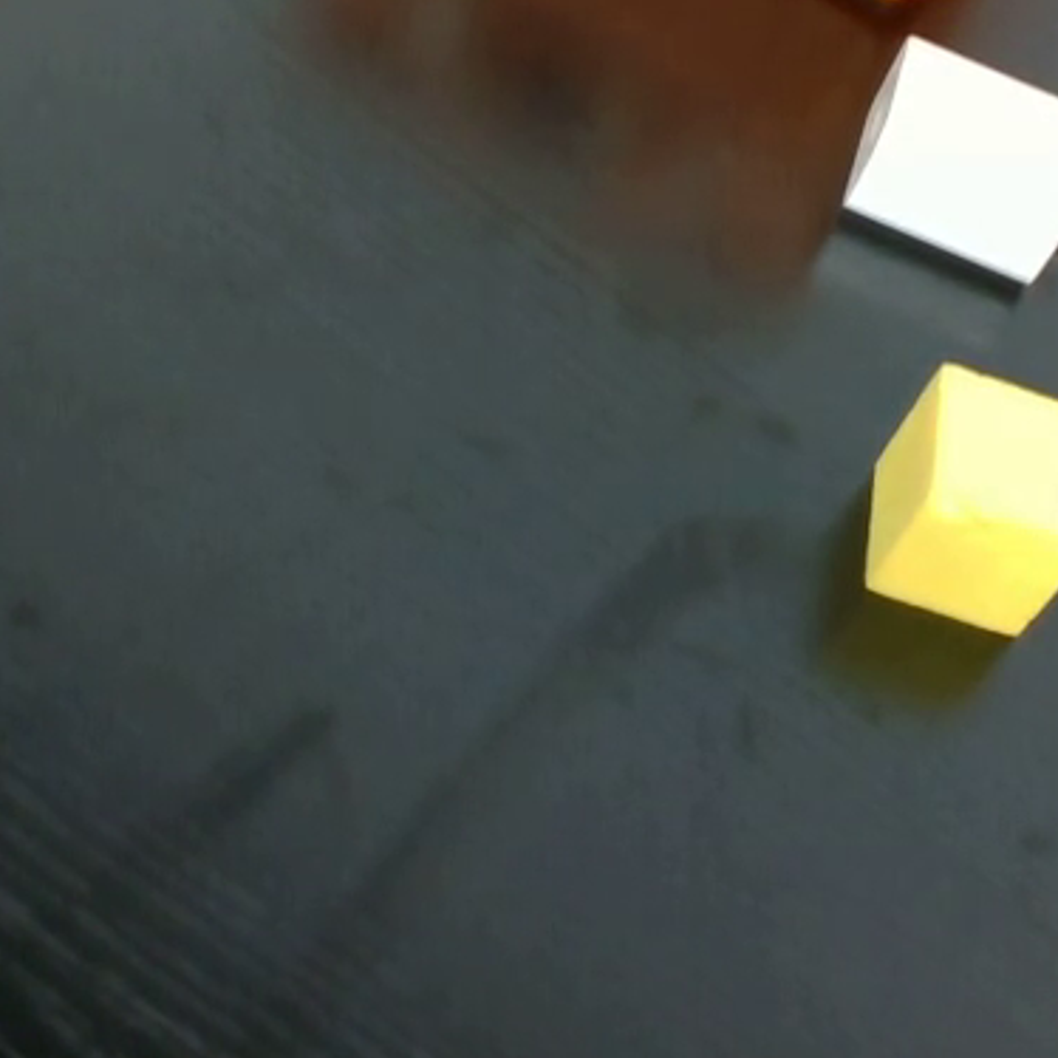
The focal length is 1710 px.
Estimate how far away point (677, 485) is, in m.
0.36
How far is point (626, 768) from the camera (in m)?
0.32
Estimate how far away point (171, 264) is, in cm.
35.1
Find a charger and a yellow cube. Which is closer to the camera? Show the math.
Charger: at (980, 165), depth ~ 42.2 cm
Yellow cube: at (985, 476), depth ~ 34.2 cm
Compare the depths: 34.2 < 42.2
Closer: yellow cube
